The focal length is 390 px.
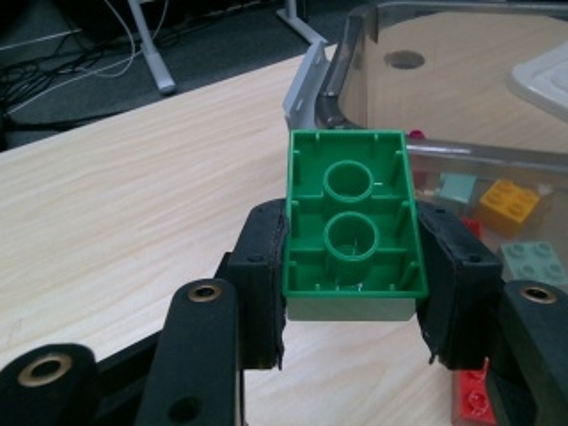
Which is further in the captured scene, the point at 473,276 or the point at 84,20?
the point at 84,20

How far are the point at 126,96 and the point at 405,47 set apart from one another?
1.638 m

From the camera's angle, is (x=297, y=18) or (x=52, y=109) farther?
(x=297, y=18)

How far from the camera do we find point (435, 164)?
0.493ft

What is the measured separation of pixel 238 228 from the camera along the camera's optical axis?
30.2 cm

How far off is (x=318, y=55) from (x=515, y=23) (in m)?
0.131

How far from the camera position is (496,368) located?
6.7cm

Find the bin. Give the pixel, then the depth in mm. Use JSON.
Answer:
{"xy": [558, 169], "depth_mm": 134}

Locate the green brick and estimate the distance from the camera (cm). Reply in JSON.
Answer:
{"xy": [350, 213], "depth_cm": 9.5}

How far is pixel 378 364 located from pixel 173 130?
0.299 metres

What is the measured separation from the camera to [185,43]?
78.49 inches

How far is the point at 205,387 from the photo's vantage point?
5.0 cm

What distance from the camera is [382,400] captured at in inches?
8.17

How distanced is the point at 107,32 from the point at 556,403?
7.509 ft

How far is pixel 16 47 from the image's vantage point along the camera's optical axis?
1.963 m

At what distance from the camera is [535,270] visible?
0.638 feet

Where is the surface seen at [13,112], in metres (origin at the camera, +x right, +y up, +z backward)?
(-1.112, 0.414, -1.672)

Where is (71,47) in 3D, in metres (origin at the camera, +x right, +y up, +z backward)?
(-1.070, 0.842, -2.030)

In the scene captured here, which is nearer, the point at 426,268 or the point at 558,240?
the point at 426,268
